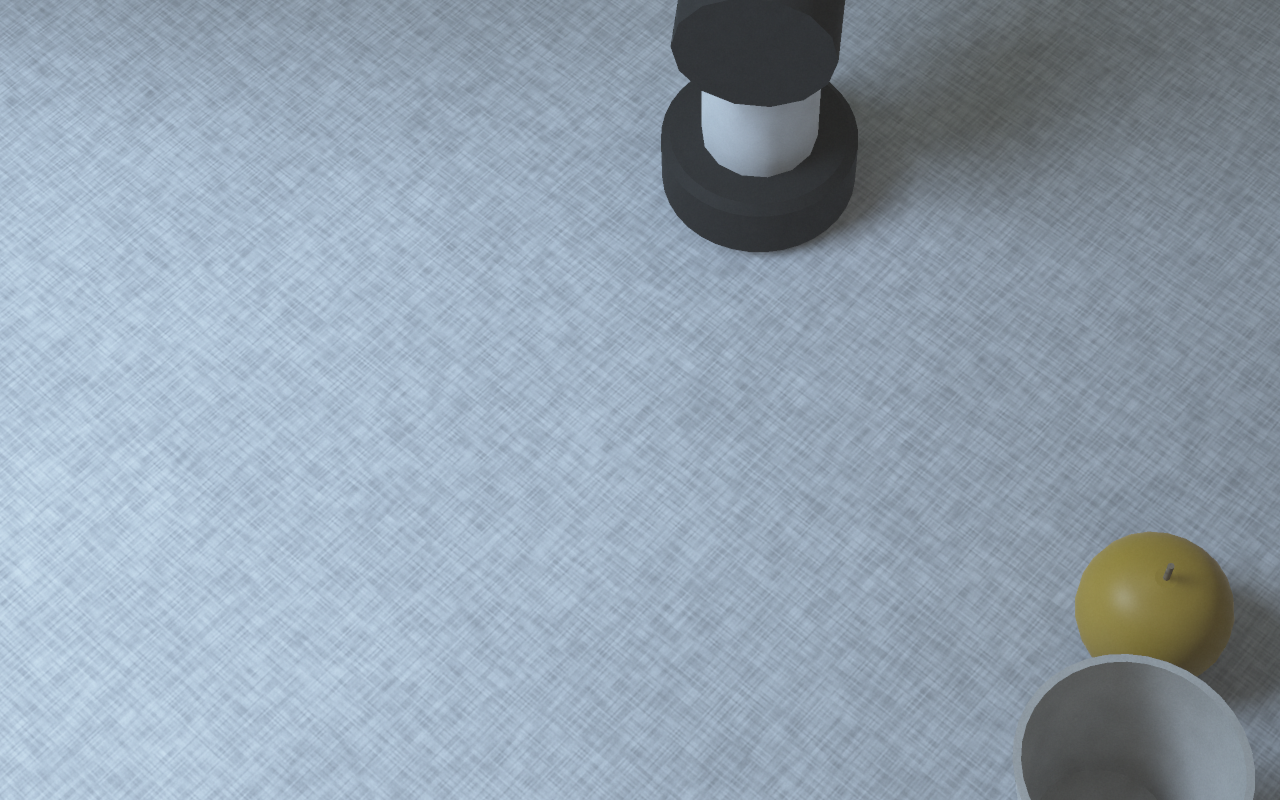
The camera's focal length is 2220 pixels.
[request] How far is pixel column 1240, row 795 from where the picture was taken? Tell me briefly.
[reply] Depth: 77.7 cm.
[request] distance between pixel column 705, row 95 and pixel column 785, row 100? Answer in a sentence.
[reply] I get 5.3 cm.
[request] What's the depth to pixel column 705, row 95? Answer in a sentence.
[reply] It's about 94.2 cm away.
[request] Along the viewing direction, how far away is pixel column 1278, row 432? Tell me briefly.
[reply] Roughly 93.3 cm.
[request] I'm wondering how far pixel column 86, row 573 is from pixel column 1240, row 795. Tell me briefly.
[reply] Close to 46.4 cm.
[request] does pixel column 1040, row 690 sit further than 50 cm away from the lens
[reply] yes
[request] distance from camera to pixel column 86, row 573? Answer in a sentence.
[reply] I'd estimate 91.6 cm.
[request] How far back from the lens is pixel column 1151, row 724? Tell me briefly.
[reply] Maybe 82.3 cm.
